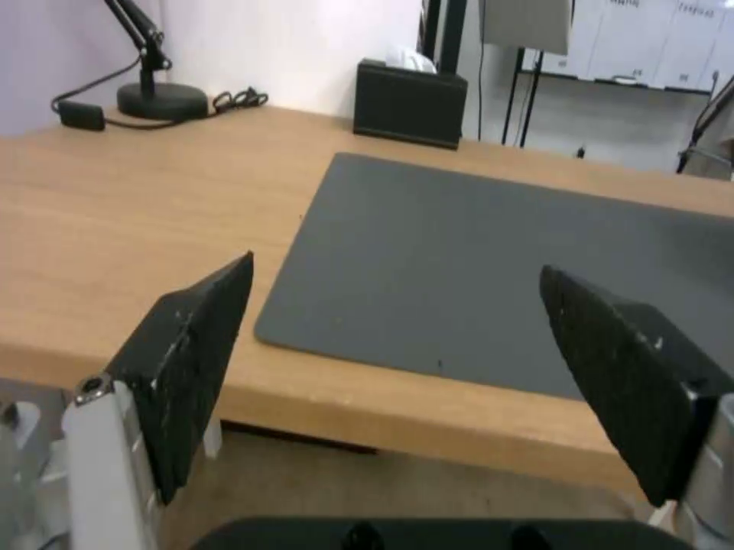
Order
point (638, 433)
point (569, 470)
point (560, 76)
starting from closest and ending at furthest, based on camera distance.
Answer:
point (638, 433) < point (569, 470) < point (560, 76)

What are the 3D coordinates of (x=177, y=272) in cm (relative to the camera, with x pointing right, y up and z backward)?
(-15.7, 0.3, -30.5)

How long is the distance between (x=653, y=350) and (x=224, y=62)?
0.877m

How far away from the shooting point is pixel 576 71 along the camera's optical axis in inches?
102.04

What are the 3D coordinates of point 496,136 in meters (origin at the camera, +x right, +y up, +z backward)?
(1.015, 0.836, -2.916)

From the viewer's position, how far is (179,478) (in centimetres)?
8.6

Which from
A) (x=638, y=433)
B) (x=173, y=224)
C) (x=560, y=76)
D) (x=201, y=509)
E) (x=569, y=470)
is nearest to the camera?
(x=638, y=433)

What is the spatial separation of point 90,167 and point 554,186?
2.082ft

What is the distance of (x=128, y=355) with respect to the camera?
0.082m

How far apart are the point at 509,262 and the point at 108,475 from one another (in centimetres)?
35.8

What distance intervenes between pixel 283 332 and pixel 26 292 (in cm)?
18.8

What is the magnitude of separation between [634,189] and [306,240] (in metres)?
0.579

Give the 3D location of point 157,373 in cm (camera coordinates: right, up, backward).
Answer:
(-4.4, -1.5, -7.7)

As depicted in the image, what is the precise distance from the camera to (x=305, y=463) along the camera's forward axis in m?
1.137

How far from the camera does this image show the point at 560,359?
0.878 feet

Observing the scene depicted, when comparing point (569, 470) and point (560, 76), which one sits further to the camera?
point (560, 76)

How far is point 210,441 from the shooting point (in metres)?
1.109

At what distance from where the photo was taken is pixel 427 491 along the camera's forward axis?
1112 mm

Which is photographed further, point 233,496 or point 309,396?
point 233,496

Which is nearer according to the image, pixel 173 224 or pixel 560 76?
pixel 173 224

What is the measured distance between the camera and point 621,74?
2.581 m

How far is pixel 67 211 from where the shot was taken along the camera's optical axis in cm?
35.5

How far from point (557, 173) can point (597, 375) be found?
0.625 meters
